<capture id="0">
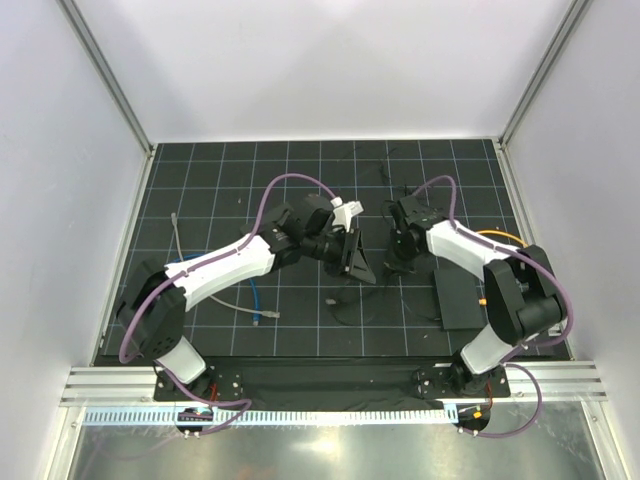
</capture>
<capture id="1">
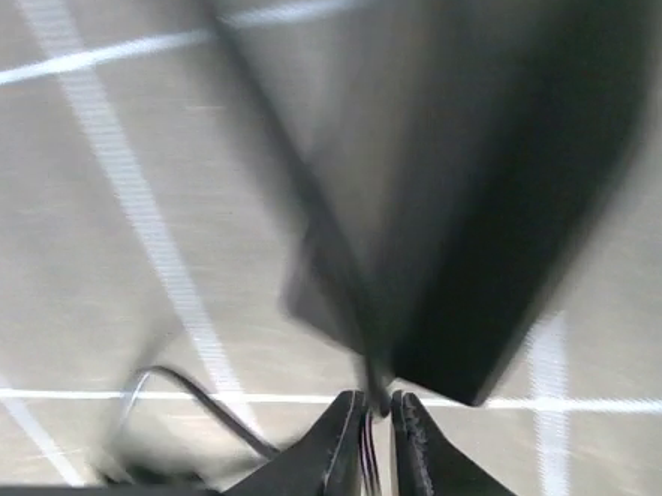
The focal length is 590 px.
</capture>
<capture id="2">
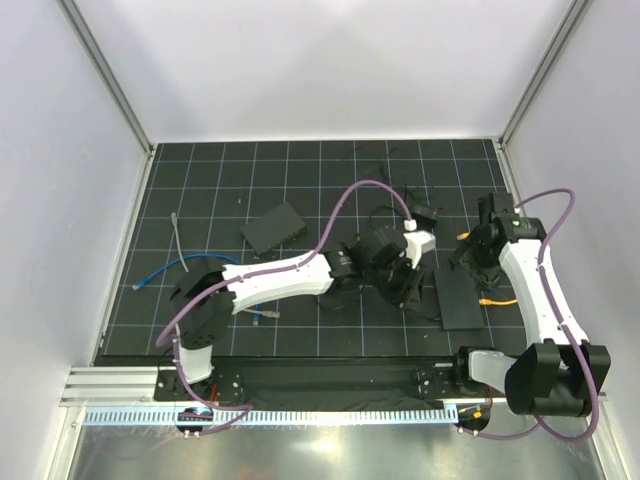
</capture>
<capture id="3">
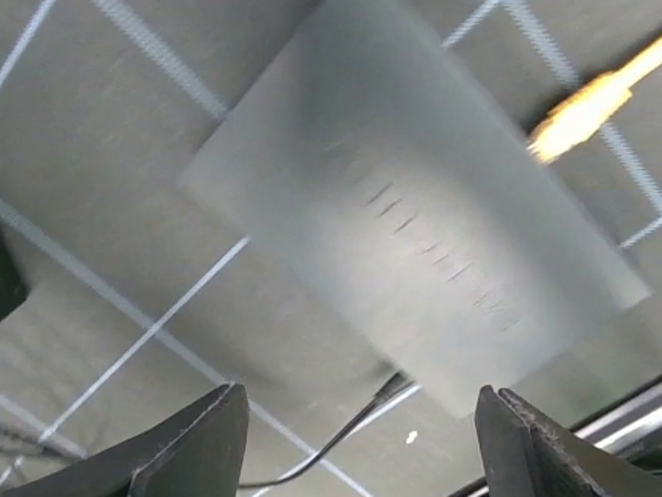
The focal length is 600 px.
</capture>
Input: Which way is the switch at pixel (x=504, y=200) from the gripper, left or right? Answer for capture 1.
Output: right
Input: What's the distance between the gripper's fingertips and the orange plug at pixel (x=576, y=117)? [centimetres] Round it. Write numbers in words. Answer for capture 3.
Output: thirteen centimetres
